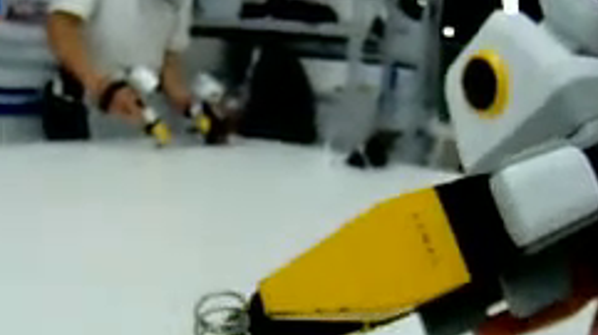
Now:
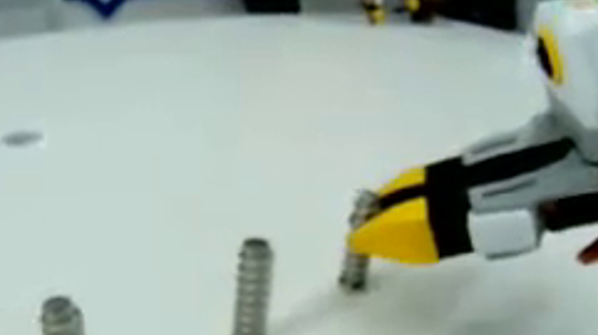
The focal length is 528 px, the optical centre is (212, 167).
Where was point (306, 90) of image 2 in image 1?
[79, 232]
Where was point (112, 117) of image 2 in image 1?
out of view
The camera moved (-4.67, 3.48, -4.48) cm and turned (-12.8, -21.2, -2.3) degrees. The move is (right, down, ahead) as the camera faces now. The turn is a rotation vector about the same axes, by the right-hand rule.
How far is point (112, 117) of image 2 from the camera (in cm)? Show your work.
Match in image 1: out of view, so can't triangulate
Depth by eye ≈ 54.1 cm
